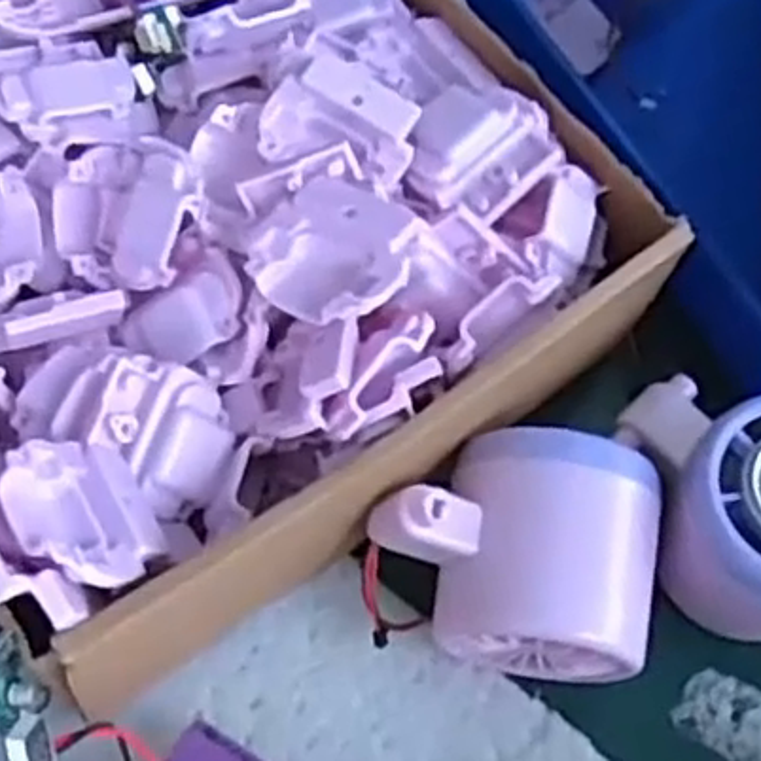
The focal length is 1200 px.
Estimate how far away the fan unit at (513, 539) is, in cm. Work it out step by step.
Edge pixels: (366, 531), (660, 531)
True size ≈ 7.7 cm
Size in pixels = 660 - 366 = 294 px
Distance from the camera = focal length × true size / size in pixels = 1200 × 7.7 / 294 = 31.4 cm
